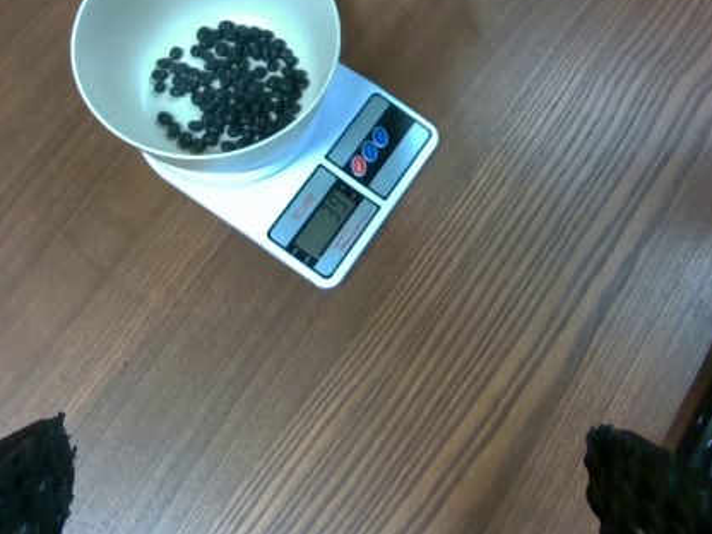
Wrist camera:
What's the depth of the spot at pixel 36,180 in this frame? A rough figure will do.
Its depth is about 42 cm.
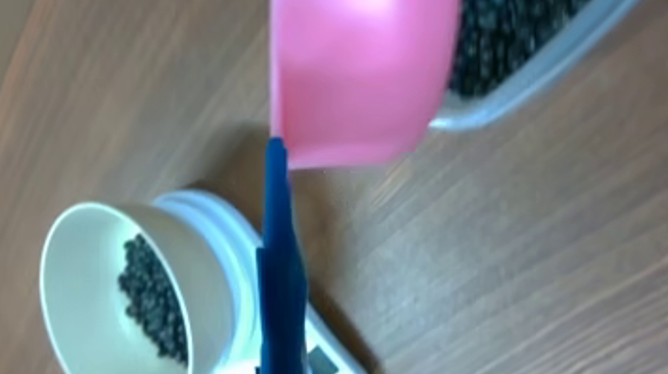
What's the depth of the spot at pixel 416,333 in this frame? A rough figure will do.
Its depth is about 41 cm.
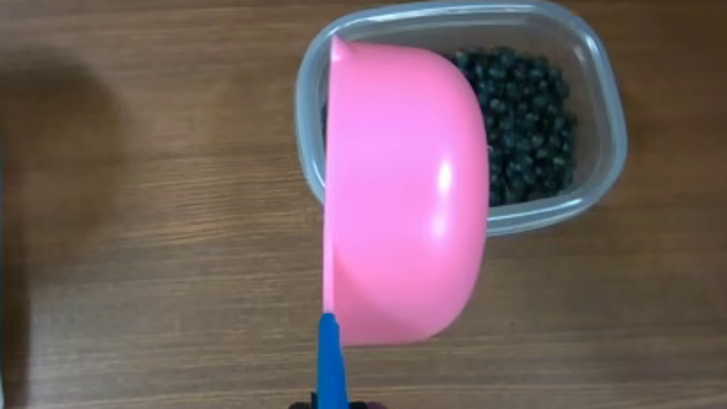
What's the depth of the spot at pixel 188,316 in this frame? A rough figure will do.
Its depth is about 32 cm.
